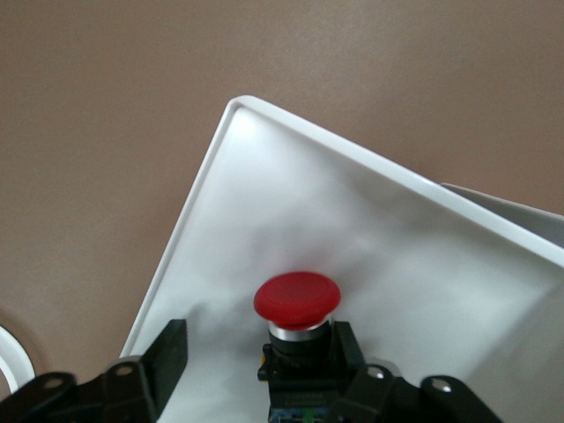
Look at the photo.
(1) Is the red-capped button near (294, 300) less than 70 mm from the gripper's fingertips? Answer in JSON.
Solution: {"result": true}
